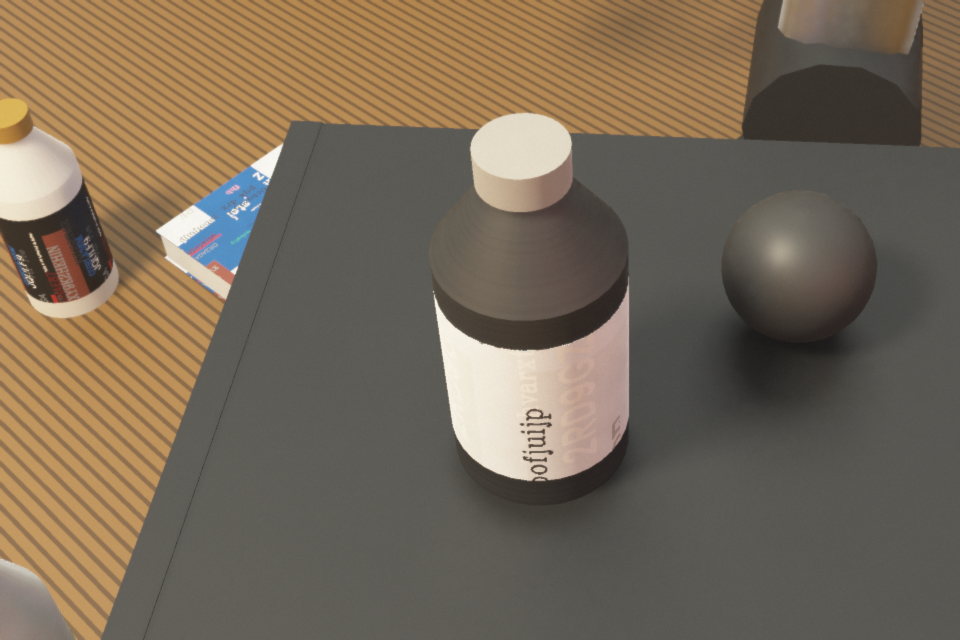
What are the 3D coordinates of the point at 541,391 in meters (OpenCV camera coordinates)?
(0.020, 0.023, 0.460)

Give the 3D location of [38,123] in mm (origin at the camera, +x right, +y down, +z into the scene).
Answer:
(-355, -158, 1156)

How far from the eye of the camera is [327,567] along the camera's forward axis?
49.6 cm

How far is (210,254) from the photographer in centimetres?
99.7

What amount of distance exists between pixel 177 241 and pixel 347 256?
17.30 inches

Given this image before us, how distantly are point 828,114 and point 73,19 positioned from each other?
0.691 meters

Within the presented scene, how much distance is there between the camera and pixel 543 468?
490mm

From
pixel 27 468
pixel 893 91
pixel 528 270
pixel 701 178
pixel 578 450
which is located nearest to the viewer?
pixel 528 270

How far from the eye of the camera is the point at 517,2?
1.219m

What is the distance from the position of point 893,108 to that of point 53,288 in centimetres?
56.4

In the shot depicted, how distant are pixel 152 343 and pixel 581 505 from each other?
1.788ft

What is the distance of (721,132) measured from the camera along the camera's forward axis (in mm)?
1085

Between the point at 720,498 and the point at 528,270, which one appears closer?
the point at 528,270

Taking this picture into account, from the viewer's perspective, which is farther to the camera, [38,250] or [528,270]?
[38,250]

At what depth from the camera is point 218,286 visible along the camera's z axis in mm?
999

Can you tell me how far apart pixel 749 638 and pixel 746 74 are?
0.738 meters

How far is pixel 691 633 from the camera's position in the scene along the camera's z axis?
1.535 feet

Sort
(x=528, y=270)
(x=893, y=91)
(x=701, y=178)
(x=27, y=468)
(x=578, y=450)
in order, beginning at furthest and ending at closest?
(x=27, y=468)
(x=893, y=91)
(x=701, y=178)
(x=578, y=450)
(x=528, y=270)

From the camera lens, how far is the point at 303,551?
50.1 cm

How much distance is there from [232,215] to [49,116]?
238mm

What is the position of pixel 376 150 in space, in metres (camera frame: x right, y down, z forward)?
(-0.046, -0.076, 0.644)

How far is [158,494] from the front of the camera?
52.2cm

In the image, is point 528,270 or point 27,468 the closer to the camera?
point 528,270
